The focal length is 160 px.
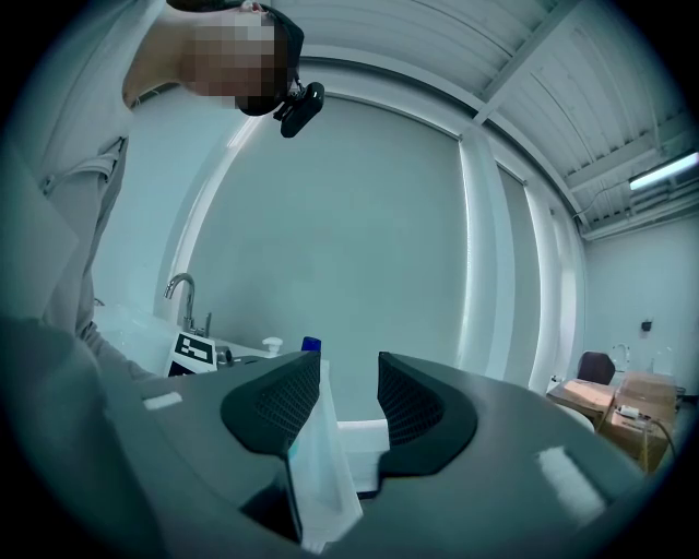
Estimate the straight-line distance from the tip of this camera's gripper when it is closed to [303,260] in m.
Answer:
0.656

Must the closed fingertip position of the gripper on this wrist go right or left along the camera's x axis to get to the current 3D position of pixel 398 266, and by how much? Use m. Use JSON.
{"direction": "right", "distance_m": 0.242}

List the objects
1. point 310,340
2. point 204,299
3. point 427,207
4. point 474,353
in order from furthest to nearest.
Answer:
1. point 427,207
2. point 474,353
3. point 204,299
4. point 310,340

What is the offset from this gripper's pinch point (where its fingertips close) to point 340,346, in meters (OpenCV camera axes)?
(-0.039, 0.259, 0.585)

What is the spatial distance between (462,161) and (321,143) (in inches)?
43.18

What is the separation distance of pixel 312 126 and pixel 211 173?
0.677 metres

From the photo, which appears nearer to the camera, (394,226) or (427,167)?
(394,226)

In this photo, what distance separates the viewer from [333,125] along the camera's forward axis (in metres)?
0.855

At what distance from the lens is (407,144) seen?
0.935 m

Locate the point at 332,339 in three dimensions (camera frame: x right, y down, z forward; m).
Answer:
(-0.079, 0.277, 0.691)

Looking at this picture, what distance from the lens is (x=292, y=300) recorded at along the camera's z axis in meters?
0.686

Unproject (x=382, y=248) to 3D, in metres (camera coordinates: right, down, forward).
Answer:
(0.158, -0.135, 0.794)

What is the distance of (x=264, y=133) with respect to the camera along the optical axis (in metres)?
0.768

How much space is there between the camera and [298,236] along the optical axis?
0.729 m

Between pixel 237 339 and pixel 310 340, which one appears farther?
pixel 237 339

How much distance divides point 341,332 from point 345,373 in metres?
0.196

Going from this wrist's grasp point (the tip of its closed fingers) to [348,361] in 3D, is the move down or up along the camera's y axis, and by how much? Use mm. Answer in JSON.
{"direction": "down", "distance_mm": 334}

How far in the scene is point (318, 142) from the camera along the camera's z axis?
81.6 cm

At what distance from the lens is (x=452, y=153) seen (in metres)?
1.017

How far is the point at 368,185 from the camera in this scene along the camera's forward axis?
0.829 m

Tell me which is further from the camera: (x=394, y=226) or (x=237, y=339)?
(x=394, y=226)

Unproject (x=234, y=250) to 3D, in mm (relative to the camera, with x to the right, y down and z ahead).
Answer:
(-538, -117, 667)

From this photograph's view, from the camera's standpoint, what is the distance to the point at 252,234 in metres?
0.692

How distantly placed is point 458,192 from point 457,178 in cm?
13.7

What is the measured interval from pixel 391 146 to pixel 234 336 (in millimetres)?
1391

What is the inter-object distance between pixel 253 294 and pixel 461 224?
1233mm

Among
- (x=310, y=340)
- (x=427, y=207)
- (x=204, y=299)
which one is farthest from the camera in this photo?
(x=427, y=207)
